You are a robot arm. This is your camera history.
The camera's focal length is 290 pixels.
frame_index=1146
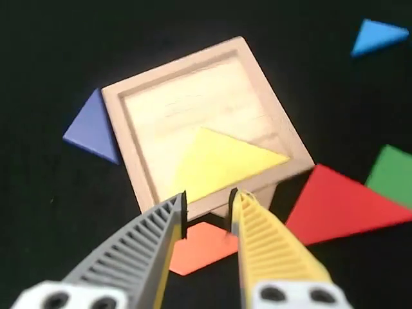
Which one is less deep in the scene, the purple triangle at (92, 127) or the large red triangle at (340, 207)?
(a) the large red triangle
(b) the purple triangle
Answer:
a
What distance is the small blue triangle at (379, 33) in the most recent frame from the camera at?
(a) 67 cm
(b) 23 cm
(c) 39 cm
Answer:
b
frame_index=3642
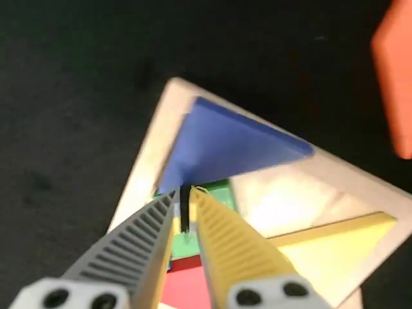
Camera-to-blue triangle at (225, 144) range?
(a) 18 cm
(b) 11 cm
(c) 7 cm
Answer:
b
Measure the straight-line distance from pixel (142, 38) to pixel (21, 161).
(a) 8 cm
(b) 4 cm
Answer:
a
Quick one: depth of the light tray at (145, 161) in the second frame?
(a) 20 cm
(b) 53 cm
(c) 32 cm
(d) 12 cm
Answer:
d
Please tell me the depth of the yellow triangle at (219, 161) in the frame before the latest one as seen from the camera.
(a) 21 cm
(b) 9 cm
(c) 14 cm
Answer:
a
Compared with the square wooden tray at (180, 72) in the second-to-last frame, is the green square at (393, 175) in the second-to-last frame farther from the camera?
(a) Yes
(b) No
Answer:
b
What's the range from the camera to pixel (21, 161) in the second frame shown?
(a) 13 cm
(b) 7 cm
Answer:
a
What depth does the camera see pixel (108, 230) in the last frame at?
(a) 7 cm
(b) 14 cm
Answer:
b
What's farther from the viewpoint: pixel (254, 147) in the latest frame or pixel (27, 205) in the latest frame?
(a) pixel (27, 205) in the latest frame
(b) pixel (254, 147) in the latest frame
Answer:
a
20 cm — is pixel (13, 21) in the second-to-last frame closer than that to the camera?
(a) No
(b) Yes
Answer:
a
